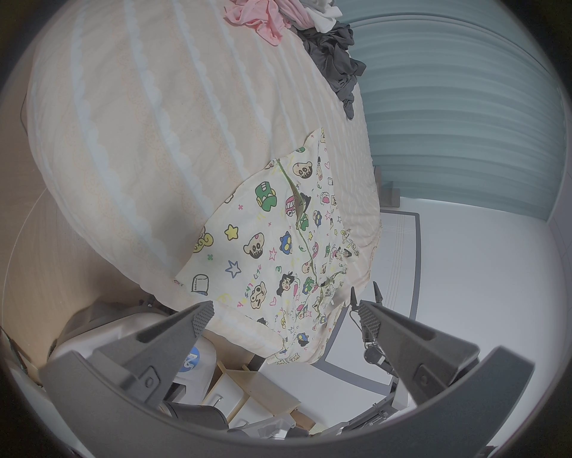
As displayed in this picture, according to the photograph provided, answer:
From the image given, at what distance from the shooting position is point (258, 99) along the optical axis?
211 millimetres

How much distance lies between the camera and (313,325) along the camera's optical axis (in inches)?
17.85

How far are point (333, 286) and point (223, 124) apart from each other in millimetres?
599

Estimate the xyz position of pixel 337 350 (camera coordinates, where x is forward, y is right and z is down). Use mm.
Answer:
(727, 308, 707)

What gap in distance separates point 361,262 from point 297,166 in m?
0.607

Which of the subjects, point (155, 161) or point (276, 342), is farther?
point (276, 342)

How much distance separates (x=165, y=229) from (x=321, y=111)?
0.490 metres

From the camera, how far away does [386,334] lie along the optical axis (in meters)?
0.059

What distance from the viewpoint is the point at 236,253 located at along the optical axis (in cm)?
22.1

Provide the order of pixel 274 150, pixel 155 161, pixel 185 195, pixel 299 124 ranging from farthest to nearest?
pixel 299 124
pixel 274 150
pixel 185 195
pixel 155 161

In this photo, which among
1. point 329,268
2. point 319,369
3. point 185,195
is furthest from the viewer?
point 319,369

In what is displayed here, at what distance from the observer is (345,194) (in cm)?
60.0

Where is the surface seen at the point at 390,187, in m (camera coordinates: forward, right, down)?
(1.480, 1.172, -0.470)

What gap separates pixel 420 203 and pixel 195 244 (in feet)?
6.453

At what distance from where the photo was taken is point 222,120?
0.578 feet

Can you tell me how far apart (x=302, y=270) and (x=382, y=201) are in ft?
4.764

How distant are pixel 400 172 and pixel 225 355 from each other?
2190 mm

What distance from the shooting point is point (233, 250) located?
0.715ft

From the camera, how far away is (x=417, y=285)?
806mm

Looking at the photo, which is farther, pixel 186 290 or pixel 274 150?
pixel 274 150

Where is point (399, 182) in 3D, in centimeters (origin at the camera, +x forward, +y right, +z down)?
(144.5, 128.5, -52.4)

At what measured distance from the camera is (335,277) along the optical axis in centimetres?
56.9

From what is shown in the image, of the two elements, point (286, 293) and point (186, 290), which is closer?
point (186, 290)
